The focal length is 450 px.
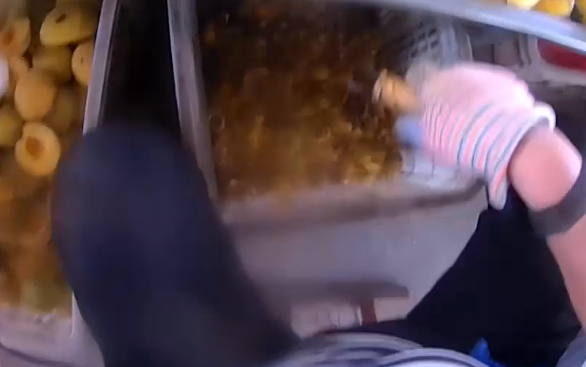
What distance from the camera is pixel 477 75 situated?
321 mm

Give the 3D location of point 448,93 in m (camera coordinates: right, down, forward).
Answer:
(0.118, -0.068, 0.322)

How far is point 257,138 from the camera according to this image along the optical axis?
2.428ft

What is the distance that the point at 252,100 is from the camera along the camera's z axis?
73.9cm

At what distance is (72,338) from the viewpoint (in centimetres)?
51.1

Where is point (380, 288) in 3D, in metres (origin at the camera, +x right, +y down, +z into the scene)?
(0.167, 0.199, 0.822)

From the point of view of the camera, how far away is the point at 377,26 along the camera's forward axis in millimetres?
763

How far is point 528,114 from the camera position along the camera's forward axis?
30.4 cm

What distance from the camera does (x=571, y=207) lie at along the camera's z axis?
0.939ft

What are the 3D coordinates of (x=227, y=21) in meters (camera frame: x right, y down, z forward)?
(-0.111, -0.281, 0.737)

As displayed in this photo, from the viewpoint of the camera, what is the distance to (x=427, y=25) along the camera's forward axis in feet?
1.957

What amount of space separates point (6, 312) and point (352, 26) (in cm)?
73.3

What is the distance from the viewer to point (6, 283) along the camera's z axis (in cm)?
54.3
